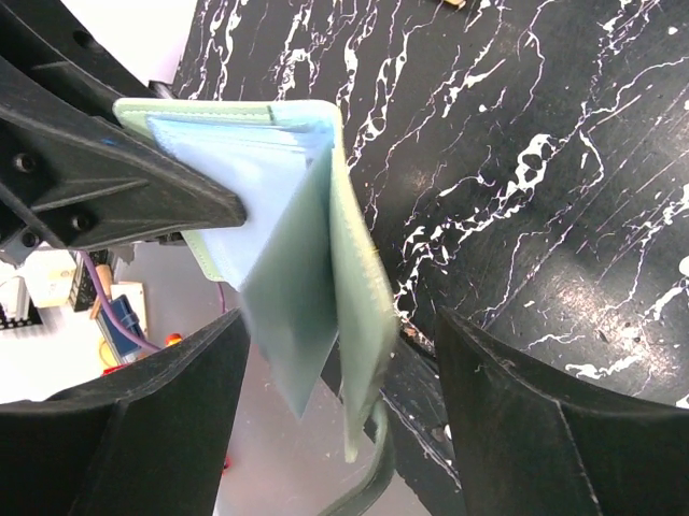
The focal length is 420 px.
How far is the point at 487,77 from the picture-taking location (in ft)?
1.120

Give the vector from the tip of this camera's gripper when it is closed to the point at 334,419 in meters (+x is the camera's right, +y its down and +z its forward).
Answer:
(-0.011, 0.164, 0.341)

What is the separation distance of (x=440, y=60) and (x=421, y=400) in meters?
0.315

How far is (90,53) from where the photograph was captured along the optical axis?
0.501 feet

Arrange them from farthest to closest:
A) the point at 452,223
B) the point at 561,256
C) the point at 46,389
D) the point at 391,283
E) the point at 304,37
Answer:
the point at 46,389, the point at 304,37, the point at 391,283, the point at 452,223, the point at 561,256

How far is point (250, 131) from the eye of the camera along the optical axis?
0.459ft

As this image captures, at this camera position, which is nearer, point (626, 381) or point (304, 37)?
point (626, 381)

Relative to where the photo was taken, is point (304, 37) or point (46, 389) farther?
point (46, 389)

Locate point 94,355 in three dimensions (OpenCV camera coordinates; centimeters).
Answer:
(-145.2, 53.9, 242.0)

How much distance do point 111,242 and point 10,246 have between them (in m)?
0.036

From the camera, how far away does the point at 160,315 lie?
75.9cm

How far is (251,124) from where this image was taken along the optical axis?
0.138m

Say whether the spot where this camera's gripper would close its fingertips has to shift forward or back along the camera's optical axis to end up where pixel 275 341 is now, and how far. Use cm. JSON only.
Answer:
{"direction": "back", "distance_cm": 3.3}

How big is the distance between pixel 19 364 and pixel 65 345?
231mm

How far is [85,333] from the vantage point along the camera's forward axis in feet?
8.236

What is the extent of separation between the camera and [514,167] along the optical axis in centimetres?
33.3

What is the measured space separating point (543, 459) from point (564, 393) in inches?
0.53

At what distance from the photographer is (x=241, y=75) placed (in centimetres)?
54.7

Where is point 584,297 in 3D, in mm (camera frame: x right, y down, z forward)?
(176, 26, 308)

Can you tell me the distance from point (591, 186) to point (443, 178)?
119 mm

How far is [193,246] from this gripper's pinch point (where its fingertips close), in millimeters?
94

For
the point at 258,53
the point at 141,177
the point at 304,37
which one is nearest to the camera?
the point at 141,177

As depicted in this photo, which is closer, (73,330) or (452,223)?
(452,223)

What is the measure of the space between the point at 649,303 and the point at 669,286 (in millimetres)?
16

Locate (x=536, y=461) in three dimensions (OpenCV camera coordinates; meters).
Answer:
(0.033, 0.034, 0.071)

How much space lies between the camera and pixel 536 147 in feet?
1.054

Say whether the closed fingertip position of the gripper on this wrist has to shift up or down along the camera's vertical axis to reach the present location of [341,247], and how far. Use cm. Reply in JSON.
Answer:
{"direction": "up", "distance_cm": 2.3}
